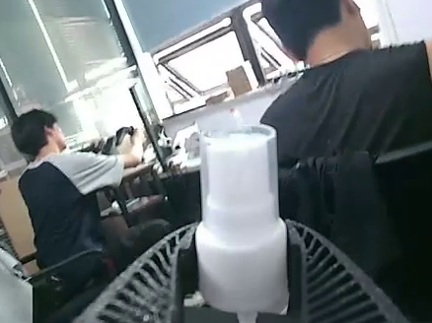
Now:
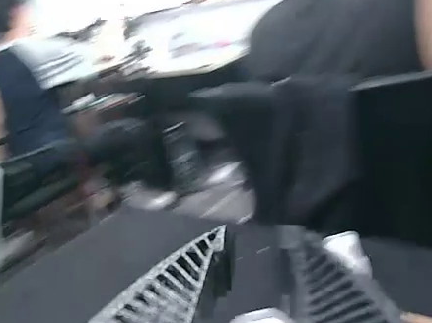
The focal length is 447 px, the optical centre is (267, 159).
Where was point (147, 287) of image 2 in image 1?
on the gripper
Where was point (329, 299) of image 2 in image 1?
on the gripper
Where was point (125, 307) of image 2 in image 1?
on the gripper
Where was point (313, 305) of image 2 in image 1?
on the gripper
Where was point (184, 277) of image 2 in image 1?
on the gripper
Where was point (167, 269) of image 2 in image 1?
on the gripper
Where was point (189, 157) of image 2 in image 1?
hidden
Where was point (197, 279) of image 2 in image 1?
on the gripper
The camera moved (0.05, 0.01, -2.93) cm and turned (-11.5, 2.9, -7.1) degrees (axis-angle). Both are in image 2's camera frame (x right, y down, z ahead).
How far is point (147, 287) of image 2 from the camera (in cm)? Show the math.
In image 1: it moves with the camera, so can't triangulate
Depth: about 9.9 cm
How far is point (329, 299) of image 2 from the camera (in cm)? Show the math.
In image 1: it moves with the camera, so can't triangulate
Depth: about 9.5 cm
